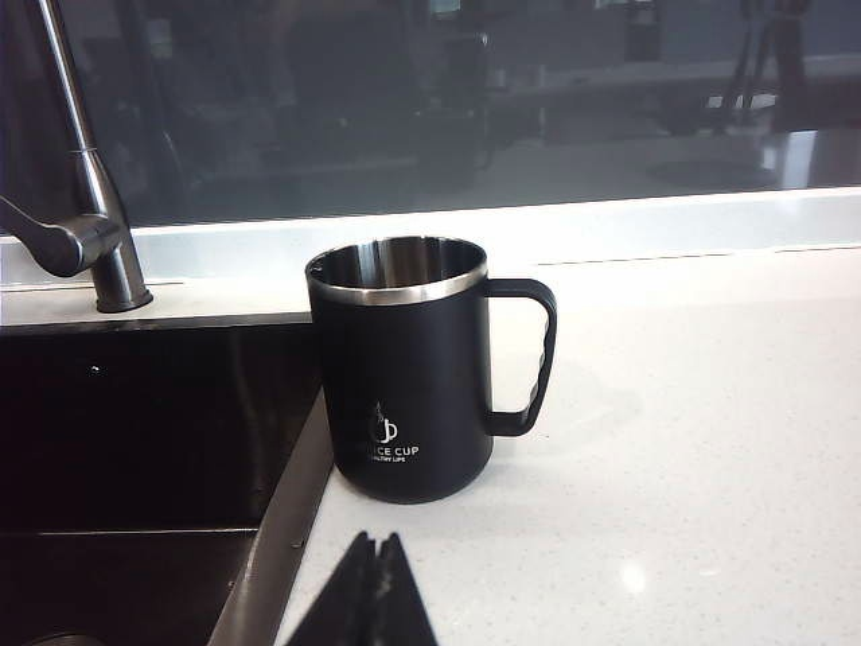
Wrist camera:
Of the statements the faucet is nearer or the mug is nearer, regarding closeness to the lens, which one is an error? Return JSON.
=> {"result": "the faucet is nearer"}
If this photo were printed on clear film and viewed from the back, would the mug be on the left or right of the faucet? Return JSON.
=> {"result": "left"}
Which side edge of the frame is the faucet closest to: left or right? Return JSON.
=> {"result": "left"}
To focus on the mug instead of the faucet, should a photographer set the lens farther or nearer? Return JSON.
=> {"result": "nearer"}
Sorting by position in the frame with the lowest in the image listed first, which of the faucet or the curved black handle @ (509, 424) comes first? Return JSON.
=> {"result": "the curved black handle"}
